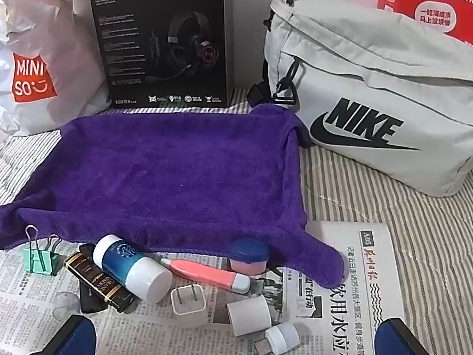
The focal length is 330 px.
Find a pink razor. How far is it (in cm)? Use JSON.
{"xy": [208, 274], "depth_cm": 29.8}
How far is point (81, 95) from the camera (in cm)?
48.1
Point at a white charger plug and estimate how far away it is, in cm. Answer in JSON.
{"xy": [187, 304], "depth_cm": 26.0}
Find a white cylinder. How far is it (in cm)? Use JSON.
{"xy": [249, 314], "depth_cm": 25.4}
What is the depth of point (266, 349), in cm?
25.5
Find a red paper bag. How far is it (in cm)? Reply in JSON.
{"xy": [456, 9], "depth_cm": 32.3}
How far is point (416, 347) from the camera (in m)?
0.083
